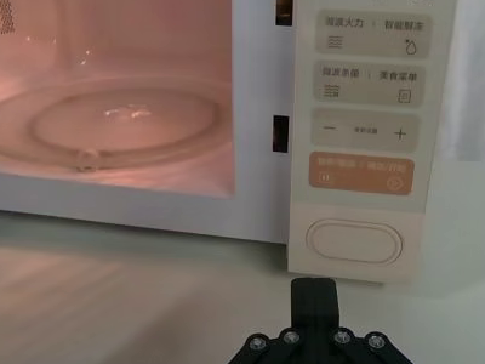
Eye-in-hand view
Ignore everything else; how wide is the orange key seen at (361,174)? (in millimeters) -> It measures about 23 mm.
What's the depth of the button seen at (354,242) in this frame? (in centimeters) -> Around 28.9 cm.
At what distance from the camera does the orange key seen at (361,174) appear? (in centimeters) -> It's about 27.2 cm away.
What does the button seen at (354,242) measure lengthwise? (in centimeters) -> About 5.8 cm, I think.
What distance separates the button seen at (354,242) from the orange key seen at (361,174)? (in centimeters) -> It's about 4.6 cm.
